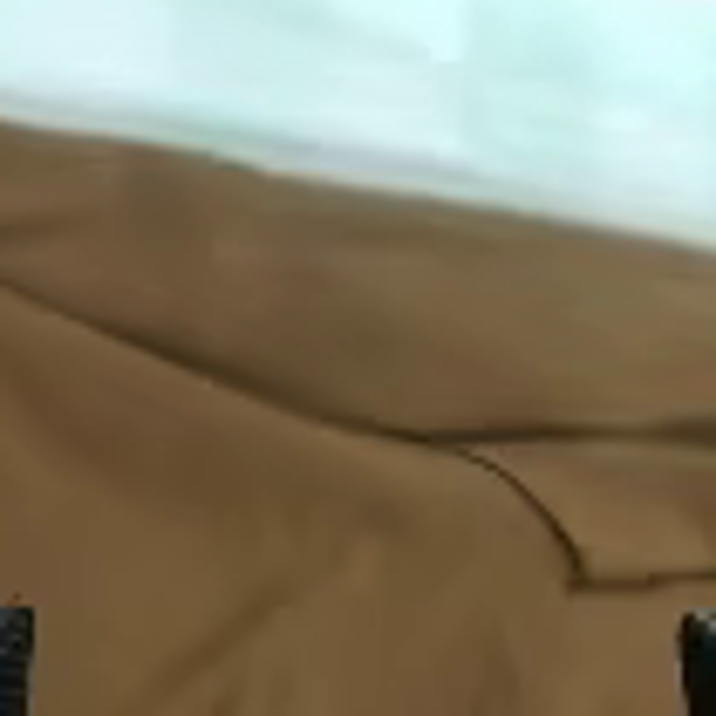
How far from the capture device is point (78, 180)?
0.35m

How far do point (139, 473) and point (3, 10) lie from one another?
10.2 cm

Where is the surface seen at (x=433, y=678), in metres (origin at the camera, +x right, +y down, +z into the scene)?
(0.017, 0.072, 0.366)

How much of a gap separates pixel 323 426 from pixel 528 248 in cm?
7.3

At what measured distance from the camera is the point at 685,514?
0.40 m

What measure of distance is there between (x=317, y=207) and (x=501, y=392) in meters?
0.06

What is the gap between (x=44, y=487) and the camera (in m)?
0.33

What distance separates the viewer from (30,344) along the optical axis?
1.106 feet

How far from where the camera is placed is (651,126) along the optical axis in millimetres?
424

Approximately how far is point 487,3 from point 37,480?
0.545 ft

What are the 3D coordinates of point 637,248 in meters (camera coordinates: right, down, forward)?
(0.070, -0.027, 0.413)

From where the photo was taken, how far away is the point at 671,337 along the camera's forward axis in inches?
16.21

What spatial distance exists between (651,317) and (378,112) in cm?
8.6

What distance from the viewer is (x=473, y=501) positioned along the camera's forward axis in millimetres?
377

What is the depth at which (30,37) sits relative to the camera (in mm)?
351

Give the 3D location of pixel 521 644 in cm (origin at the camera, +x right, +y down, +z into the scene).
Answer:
(3.8, 6.6, 37.7)

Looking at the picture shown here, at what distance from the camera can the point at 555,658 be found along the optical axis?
381 mm

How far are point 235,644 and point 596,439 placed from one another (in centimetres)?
10.6
